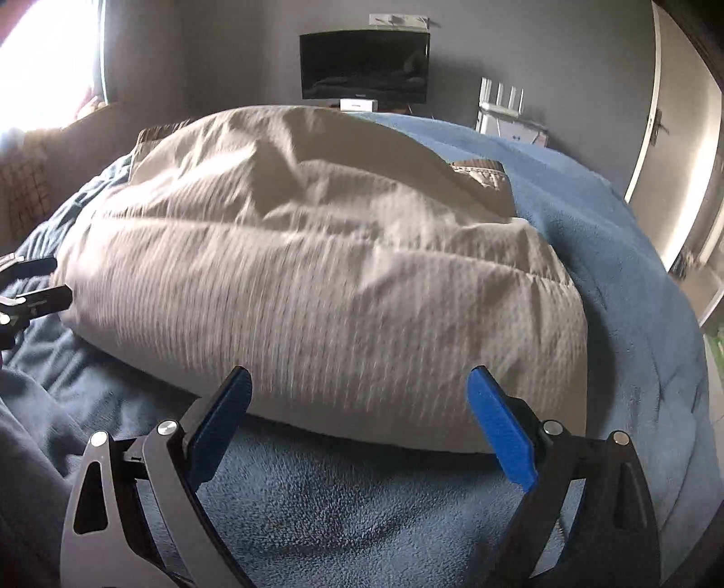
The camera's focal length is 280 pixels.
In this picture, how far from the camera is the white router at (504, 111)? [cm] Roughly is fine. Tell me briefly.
From where the picture was taken, the white router at (504, 111) is about 107 cm away.

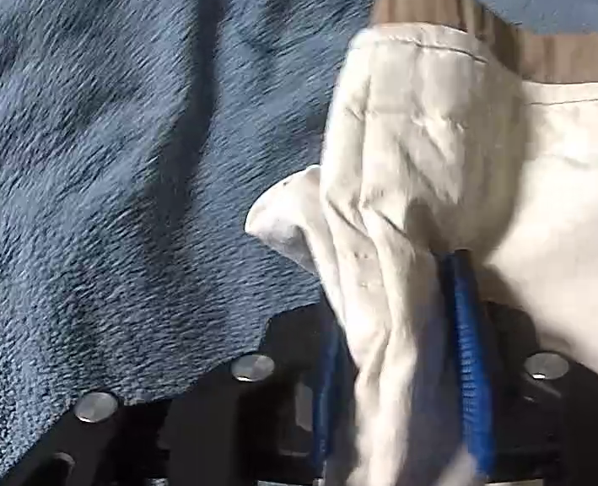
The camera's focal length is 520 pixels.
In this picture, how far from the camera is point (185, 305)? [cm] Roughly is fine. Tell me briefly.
From where the picture was taken, point (185, 305) is about 14 cm away.

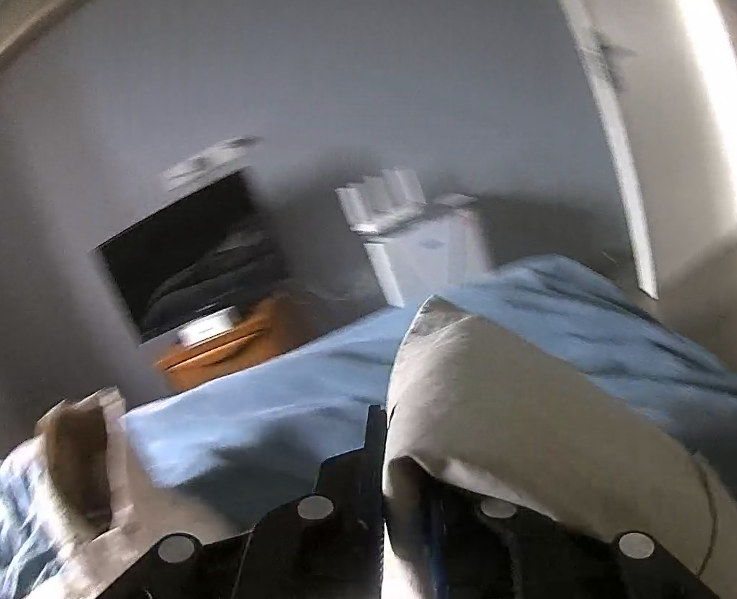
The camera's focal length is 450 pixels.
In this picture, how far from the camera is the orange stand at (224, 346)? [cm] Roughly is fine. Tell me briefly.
From where the picture was taken, the orange stand at (224, 346) is about 145 cm away.

